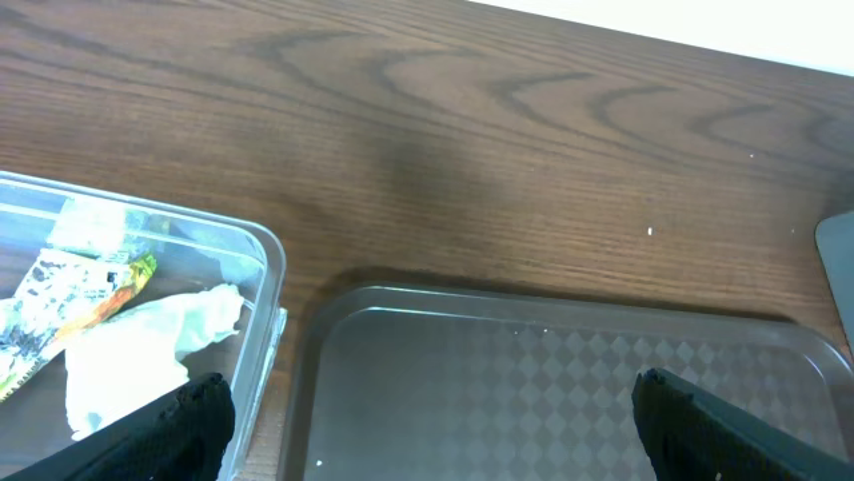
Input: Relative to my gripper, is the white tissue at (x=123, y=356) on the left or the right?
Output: left
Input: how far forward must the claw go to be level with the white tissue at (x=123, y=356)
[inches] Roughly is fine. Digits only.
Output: 4
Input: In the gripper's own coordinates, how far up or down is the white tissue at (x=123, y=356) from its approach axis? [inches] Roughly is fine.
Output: down 3
